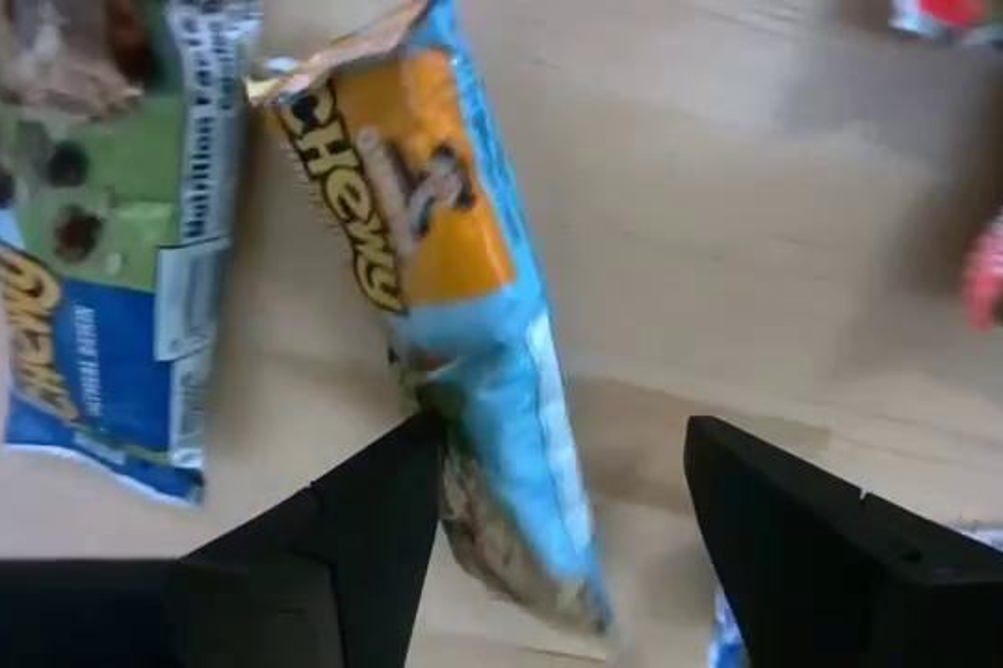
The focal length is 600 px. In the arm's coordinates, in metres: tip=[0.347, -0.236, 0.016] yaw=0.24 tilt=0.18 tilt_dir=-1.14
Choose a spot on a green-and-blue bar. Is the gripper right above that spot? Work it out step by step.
Green-and-blue bar: pixel (99, 231)
Spot straight below the gripper: (576, 444)
Offset right in the picture ≈ -0.072 m
Offset up in the picture ≈ 0.042 m
Picture right, in the arm's axes = (cos(yaw), sin(yaw)) = (cos(0.24), sin(0.24)) = (0.971, 0.238)
Picture up, in the arm's axes = (-sin(yaw), cos(yaw)) = (-0.238, 0.971)
Move = offset right × picture right + offset up × picture up = -0.072 × (0.971, 0.238) + 0.042 × (-0.238, 0.971) = (-0.080, 0.024) m
Target = tip + move = (0.347, -0.236) + (-0.080, 0.024) = (0.267, -0.212) m
Distance to move = √((-0.080)² + 0.024²) = 0.084 m
Lined up (within 0.02 m)? 0.084 ≥ 0.02, so no
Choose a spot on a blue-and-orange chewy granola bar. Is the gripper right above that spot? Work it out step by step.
Blue-and-orange chewy granola bar: pixel (452, 316)
Spot straight below the gripper: (576, 444)
Offset right in the picture ≈ -0.021 m
Offset up in the picture ≈ 0.030 m
Picture right, in the arm's axes = (cos(yaw), sin(yaw)) = (cos(0.24), sin(0.24)) = (0.971, 0.238)
Picture up, in the arm's axes = (-sin(yaw), cos(yaw)) = (-0.238, 0.971)
Move = offset right × picture right + offset up × picture up = -0.021 × (0.971, 0.238) + 0.030 × (-0.238, 0.971) = (-0.028, 0.024) m
Target = tip + move = (0.347, -0.236) + (-0.028, 0.024) = (0.319, -0.212) m
Distance to move = √((-0.028)² + 0.024²) = 0.037 m
Lined up (within 0.02 m)? 0.037 ≥ 0.02, so no
